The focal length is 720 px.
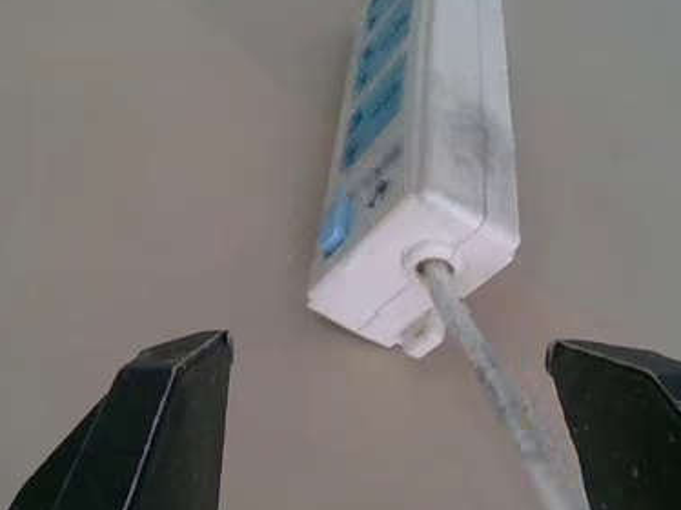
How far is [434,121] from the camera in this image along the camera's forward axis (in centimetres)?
19.4

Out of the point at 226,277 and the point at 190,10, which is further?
the point at 190,10

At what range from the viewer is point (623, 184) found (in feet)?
1.025

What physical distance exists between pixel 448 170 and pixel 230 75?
12.5cm

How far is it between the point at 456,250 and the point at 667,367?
0.105 metres

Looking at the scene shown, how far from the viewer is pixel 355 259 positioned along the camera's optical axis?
0.189 m

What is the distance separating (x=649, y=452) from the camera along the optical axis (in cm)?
7.6

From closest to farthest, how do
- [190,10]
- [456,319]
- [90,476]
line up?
[90,476] < [456,319] < [190,10]

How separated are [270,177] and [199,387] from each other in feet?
0.560

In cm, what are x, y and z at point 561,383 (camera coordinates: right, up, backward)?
(3.2, -1.8, -10.2)

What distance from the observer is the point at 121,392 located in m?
0.073

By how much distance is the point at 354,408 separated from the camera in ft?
0.661

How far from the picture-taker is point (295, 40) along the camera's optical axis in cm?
30.4

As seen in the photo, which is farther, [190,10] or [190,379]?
[190,10]

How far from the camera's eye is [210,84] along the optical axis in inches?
10.64

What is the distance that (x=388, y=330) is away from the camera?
0.207 metres

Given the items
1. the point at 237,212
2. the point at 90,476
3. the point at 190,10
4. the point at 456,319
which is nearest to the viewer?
the point at 90,476

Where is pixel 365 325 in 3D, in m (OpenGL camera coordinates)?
(0.007, -0.020, -0.206)

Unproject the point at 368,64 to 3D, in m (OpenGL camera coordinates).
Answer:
(0.010, 0.065, -0.250)

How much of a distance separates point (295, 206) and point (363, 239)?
62mm

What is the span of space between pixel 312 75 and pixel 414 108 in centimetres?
10.4

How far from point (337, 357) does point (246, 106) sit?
10.8 cm

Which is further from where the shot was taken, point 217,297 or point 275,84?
point 275,84
